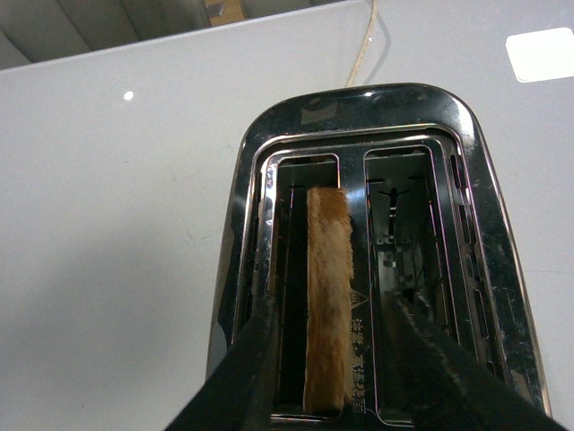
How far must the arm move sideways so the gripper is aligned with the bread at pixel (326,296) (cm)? Right: 0.9 centimeters
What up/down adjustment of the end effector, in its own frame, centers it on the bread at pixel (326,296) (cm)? Down: 3.7 centimeters
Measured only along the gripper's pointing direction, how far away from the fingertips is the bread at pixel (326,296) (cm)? 4.2 centimeters
